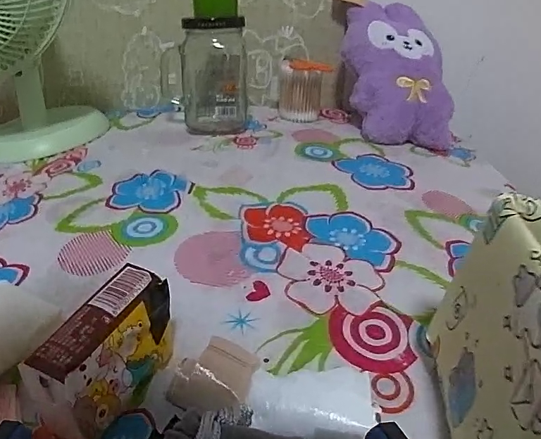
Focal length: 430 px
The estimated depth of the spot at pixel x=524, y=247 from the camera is 13 centimetres.
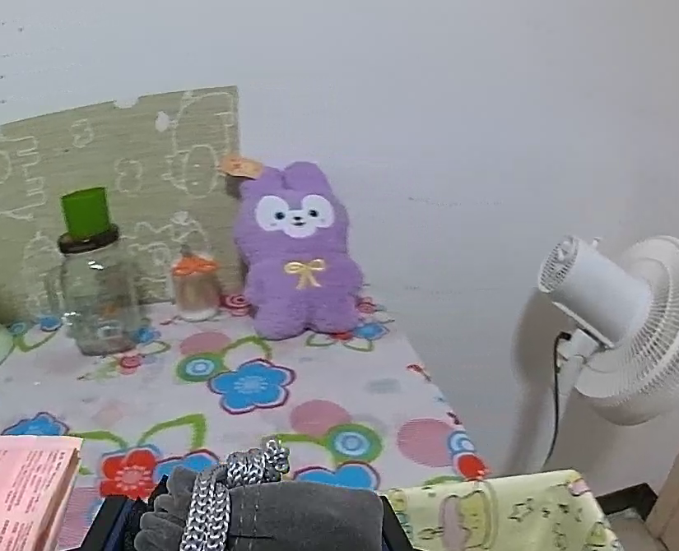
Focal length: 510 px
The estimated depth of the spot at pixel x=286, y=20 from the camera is 59 centimetres.
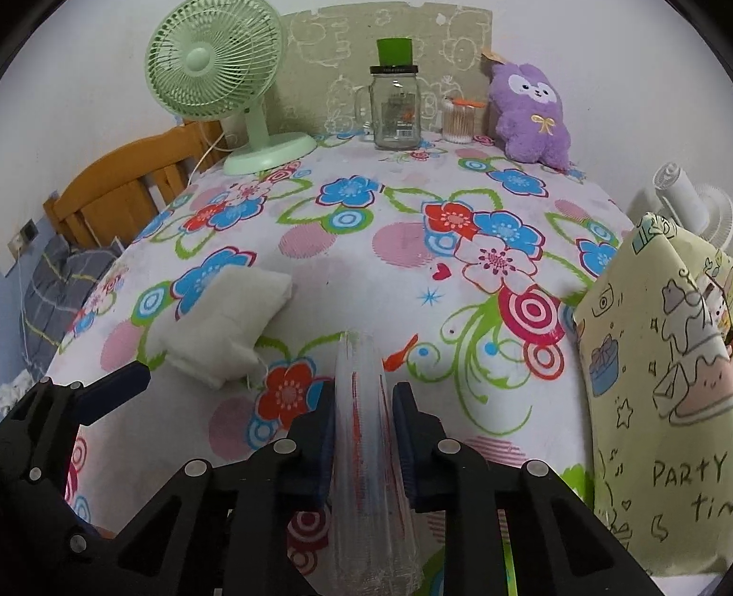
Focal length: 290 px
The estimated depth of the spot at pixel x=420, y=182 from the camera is 33 centimetres.
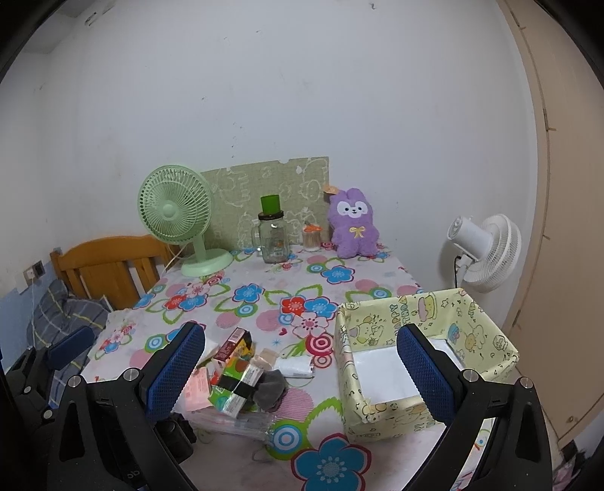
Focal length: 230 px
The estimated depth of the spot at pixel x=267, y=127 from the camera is 64 centimetres.
